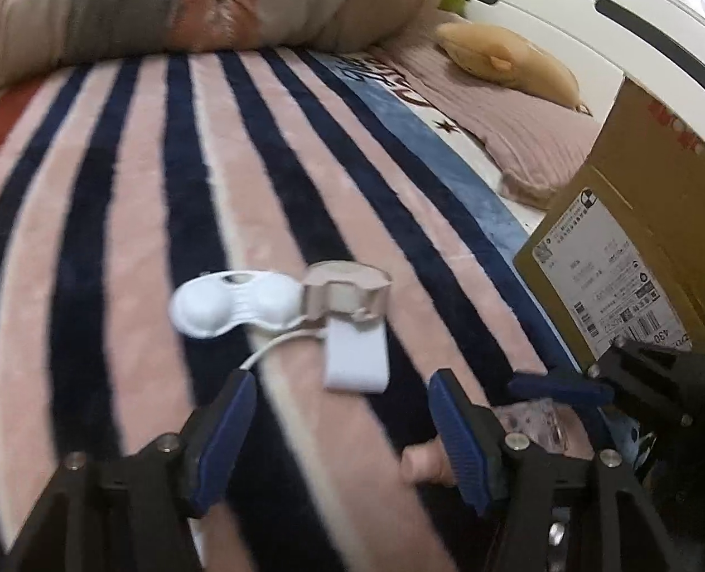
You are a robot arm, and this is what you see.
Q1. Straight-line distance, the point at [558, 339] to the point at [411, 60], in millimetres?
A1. Close to 513 millimetres.

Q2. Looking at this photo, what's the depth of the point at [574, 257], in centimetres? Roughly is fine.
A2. About 21 centimetres.

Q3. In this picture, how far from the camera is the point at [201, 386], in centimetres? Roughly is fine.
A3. 13 centimetres.

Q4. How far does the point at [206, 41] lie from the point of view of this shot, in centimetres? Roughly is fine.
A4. About 36 centimetres.

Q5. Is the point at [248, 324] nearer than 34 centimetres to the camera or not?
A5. Yes.

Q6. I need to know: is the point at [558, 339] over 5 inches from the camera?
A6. Yes.

